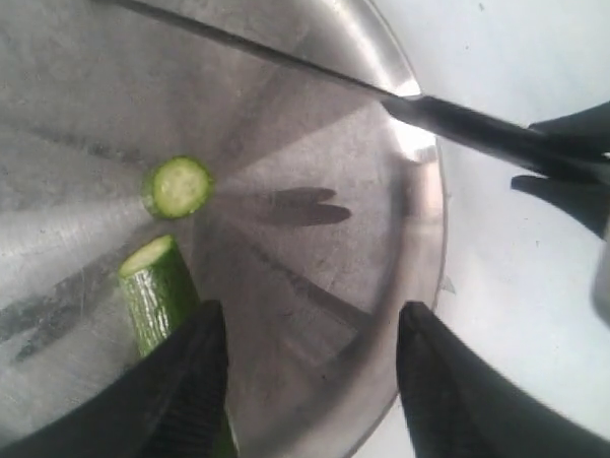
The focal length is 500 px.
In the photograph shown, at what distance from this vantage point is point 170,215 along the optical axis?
0.634 ft

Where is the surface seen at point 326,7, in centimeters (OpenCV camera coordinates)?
(1.0, -10.8, 23.9)

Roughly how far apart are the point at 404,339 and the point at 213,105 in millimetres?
141

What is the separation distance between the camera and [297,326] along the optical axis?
219 millimetres

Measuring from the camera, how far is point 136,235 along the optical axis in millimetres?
191

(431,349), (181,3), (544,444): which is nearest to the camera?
(544,444)

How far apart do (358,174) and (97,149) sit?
120mm

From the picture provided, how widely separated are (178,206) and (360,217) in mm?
92

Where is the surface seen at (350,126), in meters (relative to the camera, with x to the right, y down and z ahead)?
(0.023, -0.051, 0.246)

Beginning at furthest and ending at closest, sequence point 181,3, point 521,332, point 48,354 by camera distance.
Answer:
1. point 521,332
2. point 181,3
3. point 48,354

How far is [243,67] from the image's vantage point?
22.0 centimetres

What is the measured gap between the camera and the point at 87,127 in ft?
0.61

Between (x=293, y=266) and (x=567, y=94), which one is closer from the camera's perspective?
(x=293, y=266)

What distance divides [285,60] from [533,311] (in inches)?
7.79

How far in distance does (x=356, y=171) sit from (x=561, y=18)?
20.5cm

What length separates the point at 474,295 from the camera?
0.27 metres

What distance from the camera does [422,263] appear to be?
0.25 metres

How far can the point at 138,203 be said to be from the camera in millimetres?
193

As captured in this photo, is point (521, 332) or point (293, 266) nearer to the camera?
point (293, 266)

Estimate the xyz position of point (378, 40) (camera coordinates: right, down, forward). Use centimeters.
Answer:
(3.7, -9.5, 24.7)

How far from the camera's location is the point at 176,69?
205 millimetres

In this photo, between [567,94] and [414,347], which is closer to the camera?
[414,347]

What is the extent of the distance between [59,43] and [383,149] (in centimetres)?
15.1
